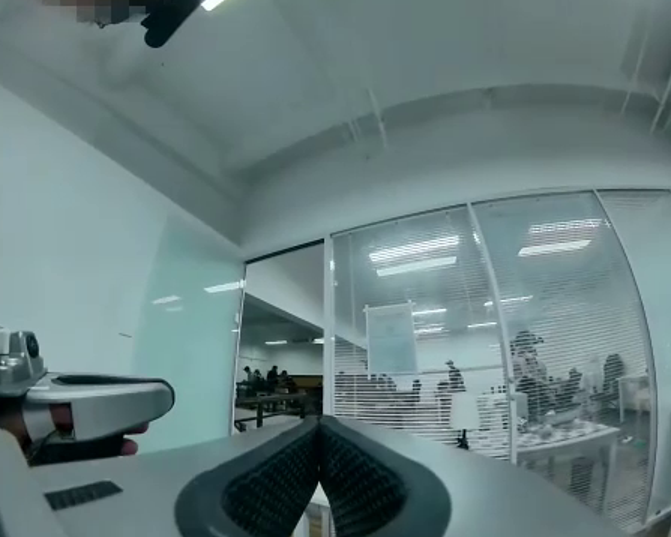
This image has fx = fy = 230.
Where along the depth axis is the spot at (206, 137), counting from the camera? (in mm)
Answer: 1962 mm
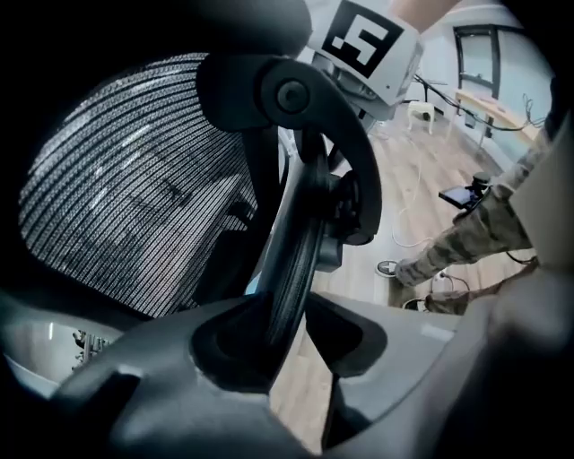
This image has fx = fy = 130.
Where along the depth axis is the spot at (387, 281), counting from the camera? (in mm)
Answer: 709 mm
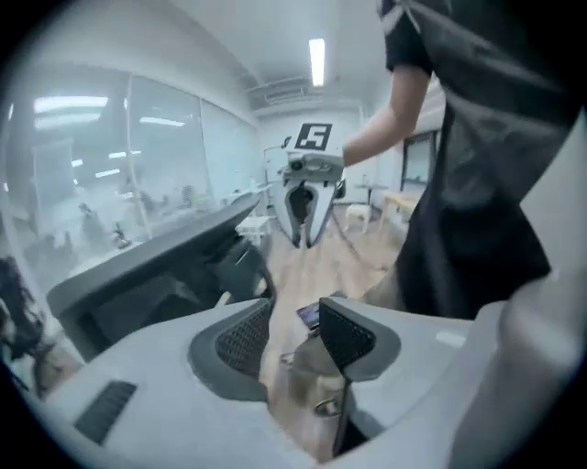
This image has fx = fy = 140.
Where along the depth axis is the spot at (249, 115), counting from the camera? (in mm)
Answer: 2514 mm
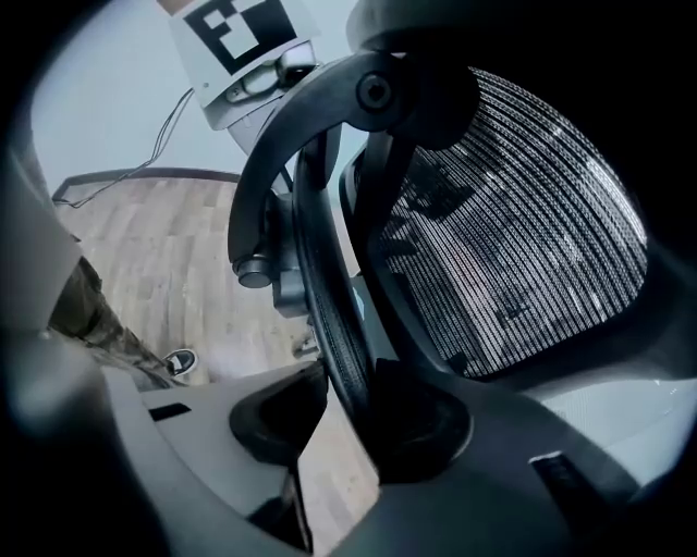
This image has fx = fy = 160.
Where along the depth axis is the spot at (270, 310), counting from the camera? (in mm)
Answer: 884 mm
